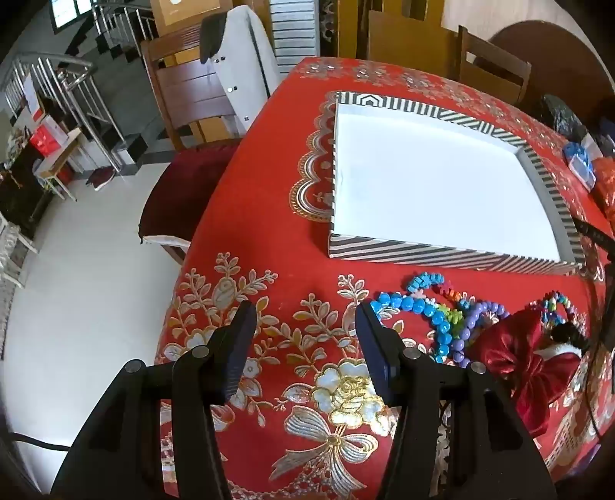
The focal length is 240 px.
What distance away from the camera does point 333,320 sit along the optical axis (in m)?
0.164

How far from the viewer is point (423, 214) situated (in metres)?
0.200

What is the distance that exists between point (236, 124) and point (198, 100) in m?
0.189

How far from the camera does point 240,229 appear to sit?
20.5 centimetres

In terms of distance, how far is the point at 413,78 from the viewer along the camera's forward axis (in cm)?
37.7

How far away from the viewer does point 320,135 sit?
263 mm

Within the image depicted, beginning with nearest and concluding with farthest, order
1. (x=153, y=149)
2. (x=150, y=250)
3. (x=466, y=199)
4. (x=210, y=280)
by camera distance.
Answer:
(x=210, y=280), (x=466, y=199), (x=150, y=250), (x=153, y=149)

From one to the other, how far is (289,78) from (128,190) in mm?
1619

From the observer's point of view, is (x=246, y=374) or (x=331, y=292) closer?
(x=246, y=374)

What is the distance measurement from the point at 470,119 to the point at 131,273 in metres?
1.450

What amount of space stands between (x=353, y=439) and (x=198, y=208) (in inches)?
25.66

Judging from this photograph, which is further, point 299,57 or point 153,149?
point 153,149

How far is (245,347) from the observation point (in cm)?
9.6

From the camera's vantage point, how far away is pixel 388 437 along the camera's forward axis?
120 mm

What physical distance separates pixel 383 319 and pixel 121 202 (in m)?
1.832

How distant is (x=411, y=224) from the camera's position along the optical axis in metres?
0.196

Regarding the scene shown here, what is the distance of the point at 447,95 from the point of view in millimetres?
344

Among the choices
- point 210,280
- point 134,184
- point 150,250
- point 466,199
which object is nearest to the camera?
point 210,280

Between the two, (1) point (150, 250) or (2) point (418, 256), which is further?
(1) point (150, 250)

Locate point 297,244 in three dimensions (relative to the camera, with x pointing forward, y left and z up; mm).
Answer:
(194, 6, 5)

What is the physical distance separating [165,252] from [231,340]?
3.939 ft

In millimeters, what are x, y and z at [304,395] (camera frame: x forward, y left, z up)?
(140, 0, -98)

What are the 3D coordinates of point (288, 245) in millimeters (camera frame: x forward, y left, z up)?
(194, 13, 5)
